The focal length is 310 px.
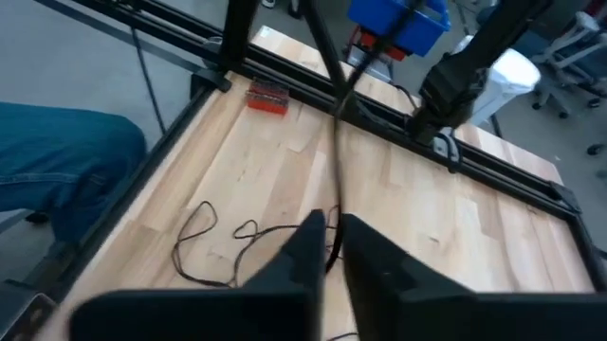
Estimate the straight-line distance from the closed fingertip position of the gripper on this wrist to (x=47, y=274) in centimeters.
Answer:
27.2

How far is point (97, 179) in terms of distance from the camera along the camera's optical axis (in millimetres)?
478

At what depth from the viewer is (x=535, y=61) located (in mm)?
2287

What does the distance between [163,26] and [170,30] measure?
15 mm

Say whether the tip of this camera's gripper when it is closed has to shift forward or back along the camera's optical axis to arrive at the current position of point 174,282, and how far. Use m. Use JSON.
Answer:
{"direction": "forward", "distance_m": 0.198}

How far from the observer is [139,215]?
0.333 meters

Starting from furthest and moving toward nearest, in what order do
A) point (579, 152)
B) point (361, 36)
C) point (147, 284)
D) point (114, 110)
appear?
1. point (579, 152)
2. point (361, 36)
3. point (114, 110)
4. point (147, 284)

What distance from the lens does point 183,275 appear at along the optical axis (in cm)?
31.2

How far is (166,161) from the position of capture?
0.382 m

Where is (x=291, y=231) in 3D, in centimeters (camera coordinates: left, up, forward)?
(1.7, -7.5, 38.7)

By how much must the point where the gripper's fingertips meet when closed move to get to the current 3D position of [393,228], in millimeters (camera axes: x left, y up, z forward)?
(-118, -64, 336)

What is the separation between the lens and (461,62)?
45.3 centimetres

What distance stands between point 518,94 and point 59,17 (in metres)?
2.252

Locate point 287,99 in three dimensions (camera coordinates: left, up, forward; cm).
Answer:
(2.8, 11.9, 50.5)

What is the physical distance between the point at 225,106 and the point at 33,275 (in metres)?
0.308

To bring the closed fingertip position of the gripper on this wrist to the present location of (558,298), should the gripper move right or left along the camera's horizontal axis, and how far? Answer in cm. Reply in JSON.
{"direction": "right", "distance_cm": 1.9}

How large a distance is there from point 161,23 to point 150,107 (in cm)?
93.9

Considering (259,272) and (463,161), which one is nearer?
(259,272)

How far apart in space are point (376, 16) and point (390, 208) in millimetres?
1568

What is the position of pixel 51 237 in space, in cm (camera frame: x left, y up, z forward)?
(78.2, -20.1, 93.7)

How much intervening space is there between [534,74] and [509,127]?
112.6 centimetres

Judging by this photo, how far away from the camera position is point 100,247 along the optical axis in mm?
302

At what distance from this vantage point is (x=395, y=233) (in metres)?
0.442

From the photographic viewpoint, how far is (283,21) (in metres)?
2.138

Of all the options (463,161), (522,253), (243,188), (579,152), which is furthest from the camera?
(579,152)

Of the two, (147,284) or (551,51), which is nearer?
(147,284)
